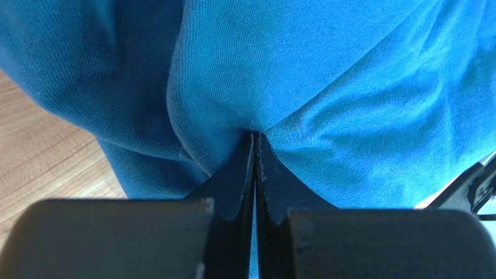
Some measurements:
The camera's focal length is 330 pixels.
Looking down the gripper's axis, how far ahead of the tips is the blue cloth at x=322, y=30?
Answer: 2.3 cm
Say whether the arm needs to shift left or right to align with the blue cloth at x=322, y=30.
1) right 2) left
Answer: 1) right
